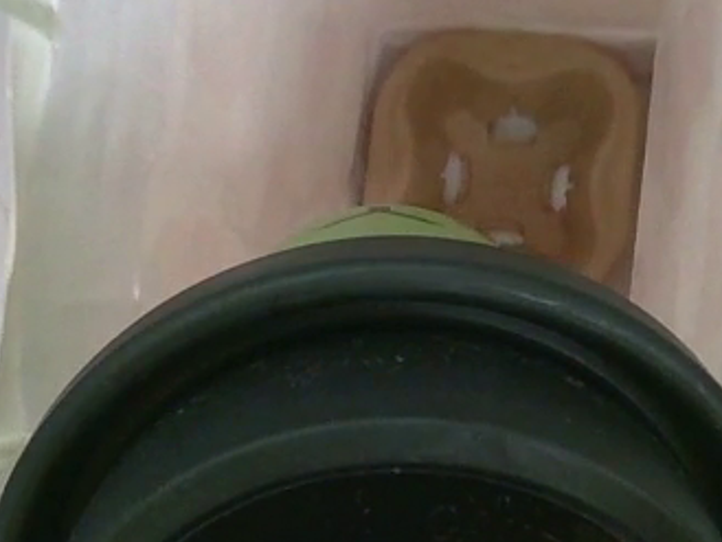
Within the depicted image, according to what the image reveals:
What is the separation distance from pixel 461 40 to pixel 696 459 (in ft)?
0.983

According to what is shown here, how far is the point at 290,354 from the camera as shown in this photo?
82 mm

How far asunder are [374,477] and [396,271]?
0.066ft

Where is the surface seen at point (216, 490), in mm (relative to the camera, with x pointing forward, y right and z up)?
(70, -12, -18)

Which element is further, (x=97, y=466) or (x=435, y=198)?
(x=435, y=198)

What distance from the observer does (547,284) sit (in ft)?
0.270

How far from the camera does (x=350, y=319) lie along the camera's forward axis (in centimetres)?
8.2

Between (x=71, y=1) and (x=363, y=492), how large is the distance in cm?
13.4

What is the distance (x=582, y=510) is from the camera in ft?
0.230

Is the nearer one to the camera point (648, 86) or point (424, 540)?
point (424, 540)

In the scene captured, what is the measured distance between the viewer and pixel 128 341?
0.085m

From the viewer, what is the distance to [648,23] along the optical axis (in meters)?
0.340

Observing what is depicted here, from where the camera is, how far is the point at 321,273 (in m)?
0.081

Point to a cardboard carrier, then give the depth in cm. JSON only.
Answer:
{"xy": [512, 156], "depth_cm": 36.5}

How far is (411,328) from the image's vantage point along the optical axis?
0.272 feet

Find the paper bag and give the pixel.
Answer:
[192,47]

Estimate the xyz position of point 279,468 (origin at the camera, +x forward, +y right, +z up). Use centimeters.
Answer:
(6.9, -0.7, -1.6)

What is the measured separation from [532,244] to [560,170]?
0.032m
